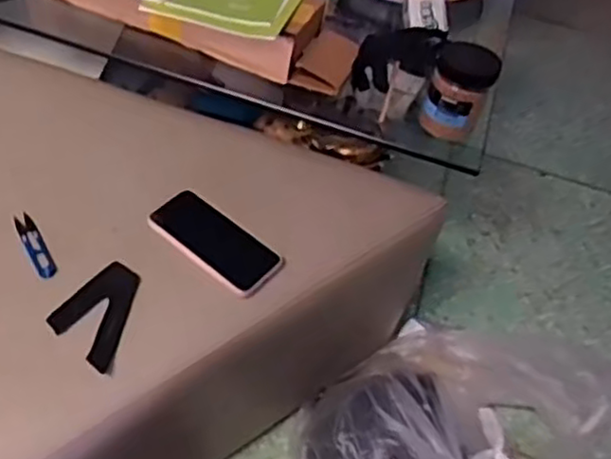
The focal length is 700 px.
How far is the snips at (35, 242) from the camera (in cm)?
80.9
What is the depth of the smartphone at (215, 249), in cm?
82.9
